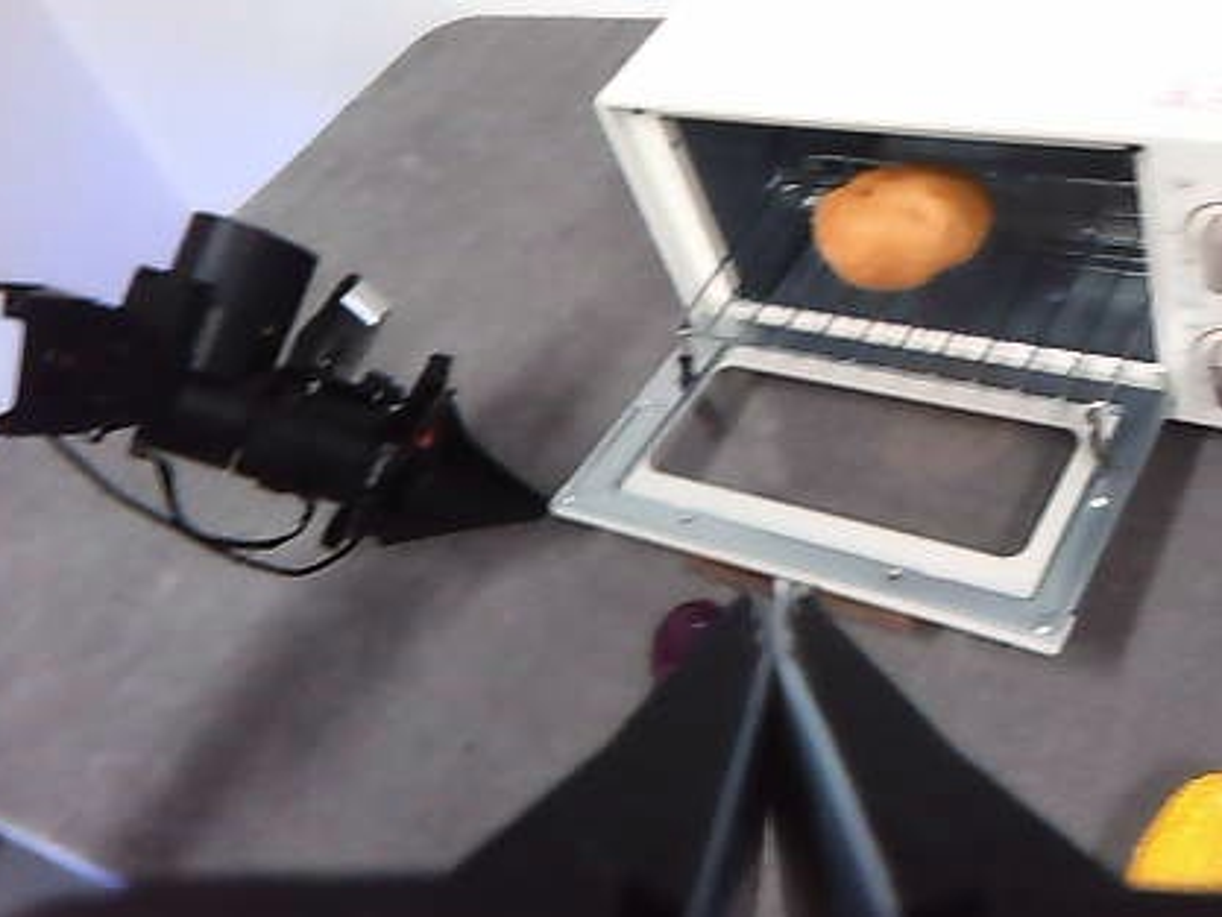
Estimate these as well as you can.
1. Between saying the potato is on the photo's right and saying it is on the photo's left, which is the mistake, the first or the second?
the second
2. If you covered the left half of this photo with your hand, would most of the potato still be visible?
yes
